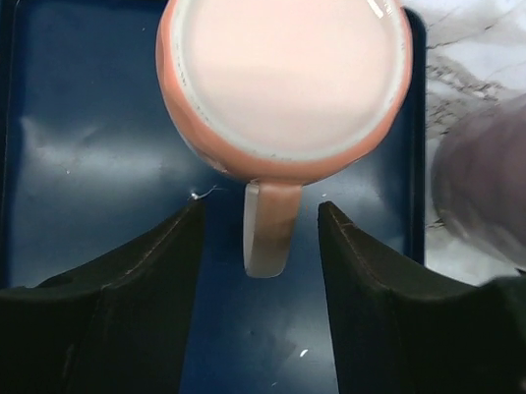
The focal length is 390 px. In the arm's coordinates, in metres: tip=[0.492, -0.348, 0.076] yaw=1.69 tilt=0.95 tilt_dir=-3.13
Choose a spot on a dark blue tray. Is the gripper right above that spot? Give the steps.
Dark blue tray: pixel (87, 163)
Spot straight below the gripper: (260, 211)
Offset right in the image ≈ -0.082 m
Offset up in the image ≈ 0.022 m
Image right, in the arm's axes = (cos(yaw), sin(yaw)) = (cos(1.69), sin(1.69)) = (-0.119, 0.993)
Image up, in the arm's axes = (-sin(yaw), cos(yaw)) = (-0.993, -0.119)
Move = offset right · image right + offset up · image up = -0.082 · (-0.119, 0.993) + 0.022 · (-0.993, -0.119) = (-0.012, -0.084) m
Goal = tip + move = (0.492, -0.348) + (-0.012, -0.084) = (0.480, -0.432) m
Length of the move = √((-0.012)² + (-0.084)²) = 0.085 m
Lined up (within 0.02 m)? 0.085 ≥ 0.02, so no
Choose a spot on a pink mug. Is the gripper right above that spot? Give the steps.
Pink mug: pixel (284, 42)
Spot straight below the gripper: (260, 211)
Offset right in the image ≈ 0.002 m
Offset up in the image ≈ 0.049 m
Image right, in the arm's axes = (cos(yaw), sin(yaw)) = (cos(1.69), sin(1.69)) = (-0.119, 0.993)
Image up, in the arm's axes = (-sin(yaw), cos(yaw)) = (-0.993, -0.119)
Move = offset right · image right + offset up · image up = 0.002 · (-0.119, 0.993) + 0.049 · (-0.993, -0.119) = (-0.049, -0.004) m
Goal = tip + move = (0.492, -0.348) + (-0.049, -0.004) = (0.443, -0.352) m
Length of the move = √((-0.049)² + (-0.004)²) = 0.049 m
Lined up (within 0.02 m)? 0.049 ≥ 0.02, so no
